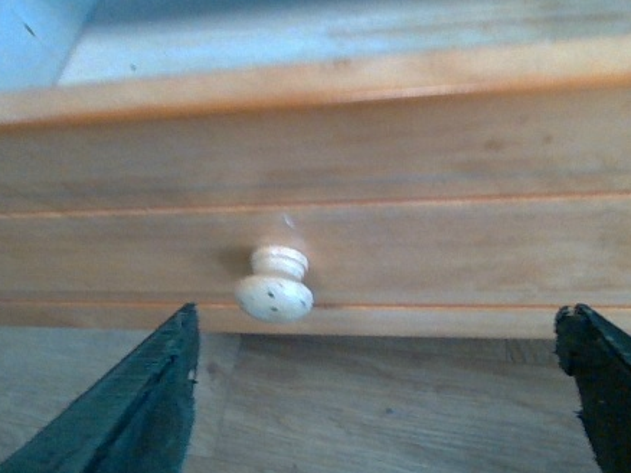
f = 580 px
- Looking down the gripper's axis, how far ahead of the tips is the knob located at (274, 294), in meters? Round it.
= 0.06
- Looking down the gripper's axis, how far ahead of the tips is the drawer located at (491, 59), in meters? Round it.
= 0.04
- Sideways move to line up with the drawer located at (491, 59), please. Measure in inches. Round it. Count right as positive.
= 1
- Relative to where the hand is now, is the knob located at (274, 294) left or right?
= left
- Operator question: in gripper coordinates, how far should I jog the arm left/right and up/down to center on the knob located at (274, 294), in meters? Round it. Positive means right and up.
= -0.02, -0.04
